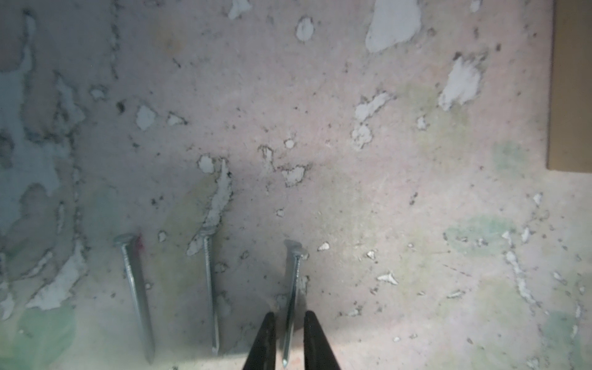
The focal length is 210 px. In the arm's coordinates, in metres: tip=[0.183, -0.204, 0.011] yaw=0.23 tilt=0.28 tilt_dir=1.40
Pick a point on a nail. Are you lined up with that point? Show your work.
Nail: pixel (294, 275)
Going straight down, the gripper lands at: (289, 314)
Gap right in the picture ≈ 0.002 m
Gap up in the picture ≈ 0.019 m
Picture right, in the arm's axes = (cos(yaw), sin(yaw)) = (cos(0.23), sin(0.23)) = (0.974, 0.228)
Picture up, in the arm's axes = (-sin(yaw), cos(yaw)) = (-0.228, 0.974)
Move = gap right × picture right + gap up × picture up = 0.002 × (0.974, 0.228) + 0.019 × (-0.228, 0.974) = (-0.002, 0.019) m
New position = tip + move = (0.183, -0.204) + (-0.002, 0.019) = (0.181, -0.185) m
Length of the move = √((-0.002)² + 0.019²) = 0.019 m
Lined up (within 0.02 m)? 0.019 < 0.02, so yes
